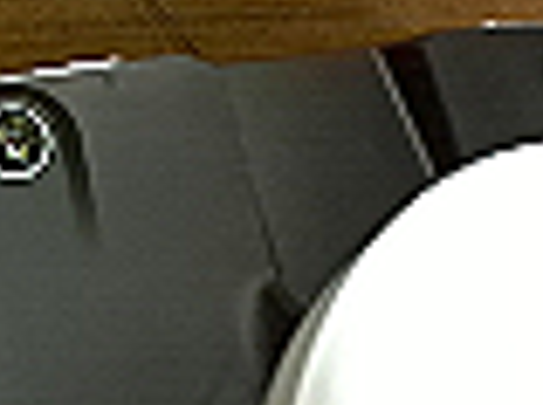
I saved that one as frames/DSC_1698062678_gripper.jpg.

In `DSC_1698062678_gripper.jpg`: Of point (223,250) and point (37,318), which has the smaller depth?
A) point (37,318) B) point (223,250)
A)
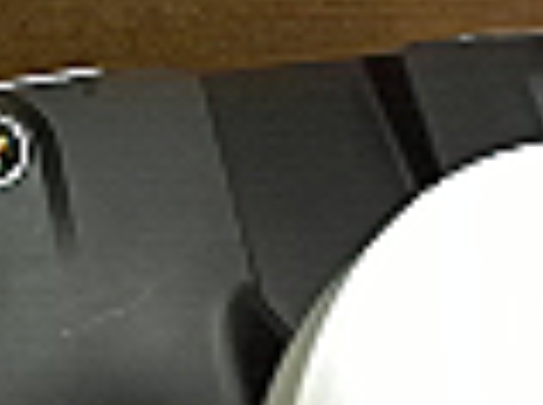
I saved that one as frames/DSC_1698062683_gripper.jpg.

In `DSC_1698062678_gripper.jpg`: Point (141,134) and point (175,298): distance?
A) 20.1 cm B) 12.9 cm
B)
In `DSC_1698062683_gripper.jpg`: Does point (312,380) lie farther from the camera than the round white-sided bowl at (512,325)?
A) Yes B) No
B)
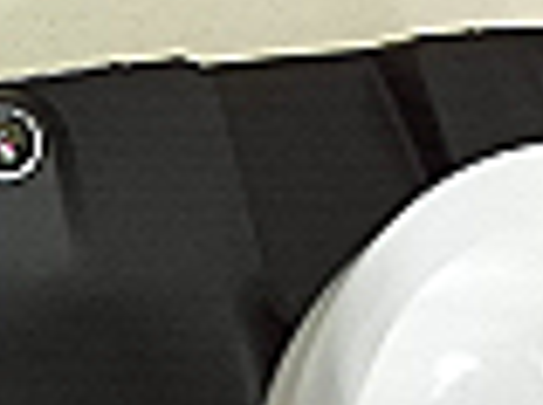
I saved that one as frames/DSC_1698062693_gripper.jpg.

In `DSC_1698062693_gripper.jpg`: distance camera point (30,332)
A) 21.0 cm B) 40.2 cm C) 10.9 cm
B)
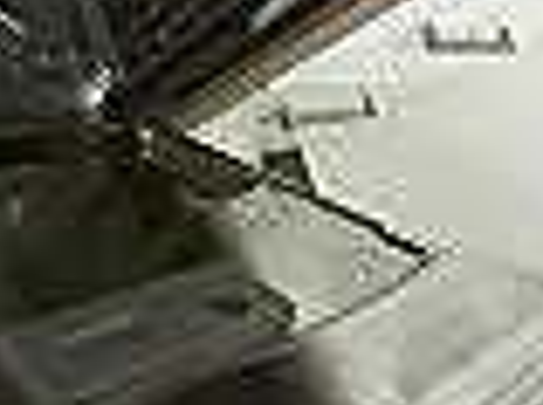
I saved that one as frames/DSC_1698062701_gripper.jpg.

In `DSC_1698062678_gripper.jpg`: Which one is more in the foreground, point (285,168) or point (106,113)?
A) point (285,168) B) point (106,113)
B)
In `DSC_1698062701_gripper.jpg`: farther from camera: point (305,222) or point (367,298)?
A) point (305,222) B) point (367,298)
A)
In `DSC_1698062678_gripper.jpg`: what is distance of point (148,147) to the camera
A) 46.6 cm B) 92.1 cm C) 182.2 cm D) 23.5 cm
A)
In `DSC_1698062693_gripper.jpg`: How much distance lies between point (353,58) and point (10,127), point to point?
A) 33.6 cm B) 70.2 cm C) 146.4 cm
A)
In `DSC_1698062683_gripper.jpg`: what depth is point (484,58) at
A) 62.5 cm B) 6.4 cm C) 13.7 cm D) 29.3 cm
A)
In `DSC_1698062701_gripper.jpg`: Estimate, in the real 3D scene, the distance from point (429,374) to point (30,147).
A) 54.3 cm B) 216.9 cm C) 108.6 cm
A)
